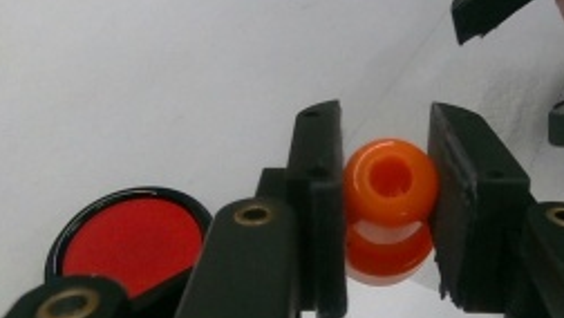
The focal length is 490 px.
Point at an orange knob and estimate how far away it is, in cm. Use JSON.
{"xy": [388, 171], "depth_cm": 10.3}
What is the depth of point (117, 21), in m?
0.311
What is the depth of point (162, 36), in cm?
30.4
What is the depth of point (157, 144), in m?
0.252
